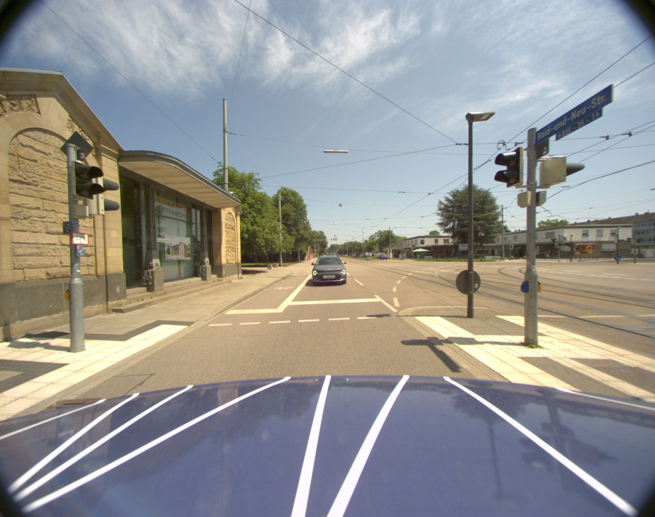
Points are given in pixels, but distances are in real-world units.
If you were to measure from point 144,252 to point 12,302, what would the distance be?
357 cm

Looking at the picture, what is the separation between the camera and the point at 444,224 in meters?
57.5

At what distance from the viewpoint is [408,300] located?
7.74 metres

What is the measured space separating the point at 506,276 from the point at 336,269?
36.5ft

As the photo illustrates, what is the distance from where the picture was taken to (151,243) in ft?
25.4

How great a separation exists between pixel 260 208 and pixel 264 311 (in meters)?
14.3

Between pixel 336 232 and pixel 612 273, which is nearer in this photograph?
pixel 612 273

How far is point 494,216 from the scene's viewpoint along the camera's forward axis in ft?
171

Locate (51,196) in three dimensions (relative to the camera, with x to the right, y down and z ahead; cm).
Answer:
(-591, -137, 489)

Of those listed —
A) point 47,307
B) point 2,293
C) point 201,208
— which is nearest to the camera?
point 2,293

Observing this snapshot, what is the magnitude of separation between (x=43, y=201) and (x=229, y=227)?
9.29 m

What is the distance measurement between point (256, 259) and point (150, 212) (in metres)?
38.9

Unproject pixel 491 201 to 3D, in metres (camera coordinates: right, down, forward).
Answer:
(40.03, -14.58, 56.43)

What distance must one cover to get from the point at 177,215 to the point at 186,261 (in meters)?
2.03

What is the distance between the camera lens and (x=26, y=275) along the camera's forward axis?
14.7 feet

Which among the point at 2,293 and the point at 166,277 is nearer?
the point at 2,293

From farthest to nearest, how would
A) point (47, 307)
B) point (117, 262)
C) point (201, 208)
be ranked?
point (201, 208) → point (117, 262) → point (47, 307)

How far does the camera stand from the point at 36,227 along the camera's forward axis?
15.2 ft

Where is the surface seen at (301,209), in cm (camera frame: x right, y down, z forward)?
(-535, -1000, 4428)

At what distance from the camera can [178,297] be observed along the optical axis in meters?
8.40

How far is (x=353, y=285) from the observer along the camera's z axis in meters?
11.4

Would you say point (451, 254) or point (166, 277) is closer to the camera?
point (166, 277)

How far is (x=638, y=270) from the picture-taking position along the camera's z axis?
689 inches
